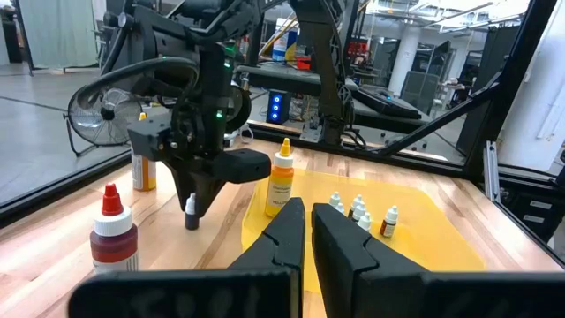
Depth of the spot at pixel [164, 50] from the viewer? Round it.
Approx. 10 in
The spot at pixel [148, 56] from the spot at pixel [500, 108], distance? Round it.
Approx. 27 in
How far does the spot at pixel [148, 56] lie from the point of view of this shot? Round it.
Approx. 10 in
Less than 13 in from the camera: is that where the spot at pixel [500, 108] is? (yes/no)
No
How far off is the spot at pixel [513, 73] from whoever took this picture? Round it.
Approx. 23 in
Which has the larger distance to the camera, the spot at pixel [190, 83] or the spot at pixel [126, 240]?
The spot at pixel [190, 83]
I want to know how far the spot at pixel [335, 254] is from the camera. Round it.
Approx. 3 in
